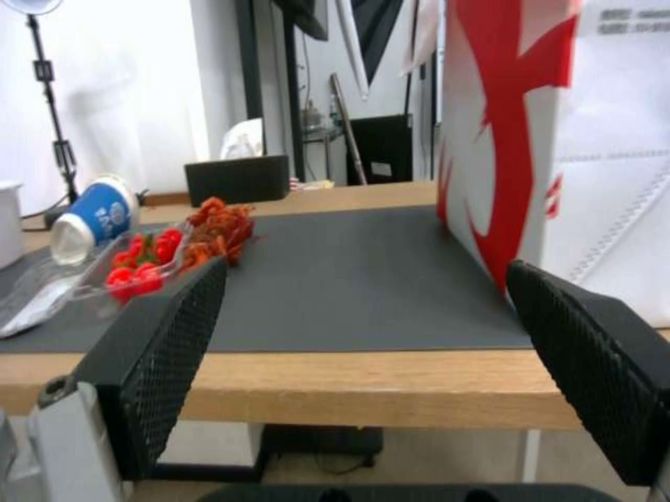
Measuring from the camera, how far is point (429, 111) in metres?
2.63

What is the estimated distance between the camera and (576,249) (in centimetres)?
23.2

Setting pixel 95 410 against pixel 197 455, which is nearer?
pixel 95 410

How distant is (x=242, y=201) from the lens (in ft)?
2.63

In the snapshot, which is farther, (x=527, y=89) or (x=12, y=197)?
(x=12, y=197)

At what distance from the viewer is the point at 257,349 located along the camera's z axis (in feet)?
0.90

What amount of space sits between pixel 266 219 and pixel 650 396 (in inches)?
24.03

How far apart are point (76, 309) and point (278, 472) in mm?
990

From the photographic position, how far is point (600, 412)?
7.9 centimetres

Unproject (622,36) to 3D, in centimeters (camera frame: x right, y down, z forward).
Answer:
(17.5, -9.9, 20.7)

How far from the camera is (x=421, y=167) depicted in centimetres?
278.2

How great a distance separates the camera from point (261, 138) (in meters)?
0.81

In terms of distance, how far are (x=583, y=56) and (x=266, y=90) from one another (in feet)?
3.52

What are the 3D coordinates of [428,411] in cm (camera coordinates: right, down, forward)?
(5.8, 7.7, 21.5)

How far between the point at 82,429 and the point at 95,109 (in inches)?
42.62

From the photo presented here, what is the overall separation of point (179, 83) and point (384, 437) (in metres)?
1.09

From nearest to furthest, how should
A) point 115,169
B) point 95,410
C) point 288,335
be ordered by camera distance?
point 95,410 < point 288,335 < point 115,169

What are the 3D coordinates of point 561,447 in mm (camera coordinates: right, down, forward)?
(797, 524, 1195)

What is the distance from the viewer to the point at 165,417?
82mm

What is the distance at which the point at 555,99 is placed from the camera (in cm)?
21.4

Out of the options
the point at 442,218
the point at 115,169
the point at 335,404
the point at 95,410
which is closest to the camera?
the point at 95,410

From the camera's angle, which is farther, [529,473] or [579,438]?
[579,438]

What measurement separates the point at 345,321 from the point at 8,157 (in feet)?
3.87
